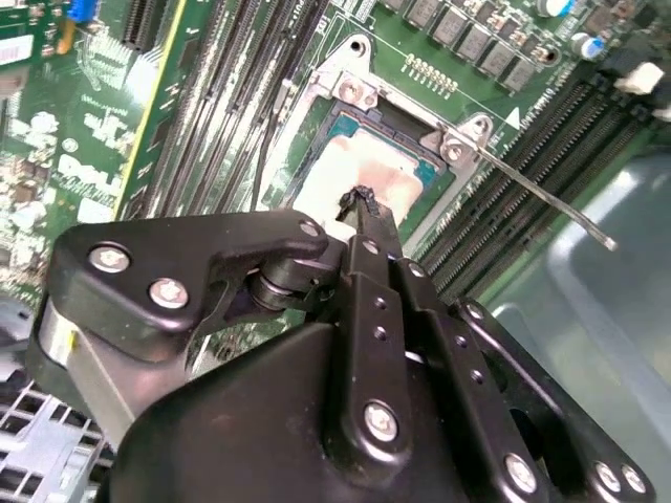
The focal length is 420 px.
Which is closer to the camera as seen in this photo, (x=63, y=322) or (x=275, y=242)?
(x=63, y=322)

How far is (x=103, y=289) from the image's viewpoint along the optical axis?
0.066 meters

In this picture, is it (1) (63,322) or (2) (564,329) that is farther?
(2) (564,329)

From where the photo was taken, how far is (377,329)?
85 mm

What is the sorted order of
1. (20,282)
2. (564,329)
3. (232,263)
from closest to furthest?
(232,263) → (564,329) → (20,282)

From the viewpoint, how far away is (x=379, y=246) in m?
0.129

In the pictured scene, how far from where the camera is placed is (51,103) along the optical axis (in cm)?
15.8

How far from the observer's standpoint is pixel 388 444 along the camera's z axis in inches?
2.38

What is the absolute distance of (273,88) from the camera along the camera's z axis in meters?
0.153

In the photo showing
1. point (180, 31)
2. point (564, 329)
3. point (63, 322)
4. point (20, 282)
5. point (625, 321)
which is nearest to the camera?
point (63, 322)

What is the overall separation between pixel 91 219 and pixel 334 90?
0.405 feet

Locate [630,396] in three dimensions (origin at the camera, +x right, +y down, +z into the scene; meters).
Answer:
(0.096, 0.048, 0.133)

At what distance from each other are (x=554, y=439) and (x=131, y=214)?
0.526ft

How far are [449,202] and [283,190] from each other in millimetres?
71

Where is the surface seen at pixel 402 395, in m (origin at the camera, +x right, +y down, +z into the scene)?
(0.012, 0.025, 0.071)

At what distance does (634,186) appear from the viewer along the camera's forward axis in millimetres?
167

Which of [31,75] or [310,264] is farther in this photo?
[31,75]

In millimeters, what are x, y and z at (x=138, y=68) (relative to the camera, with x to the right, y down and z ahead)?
(-72, -66, 151)

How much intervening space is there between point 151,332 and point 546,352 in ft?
0.518

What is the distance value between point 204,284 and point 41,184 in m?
0.145

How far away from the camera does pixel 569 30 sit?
0.143 meters

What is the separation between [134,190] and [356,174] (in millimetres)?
85

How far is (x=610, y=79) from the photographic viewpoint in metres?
0.140
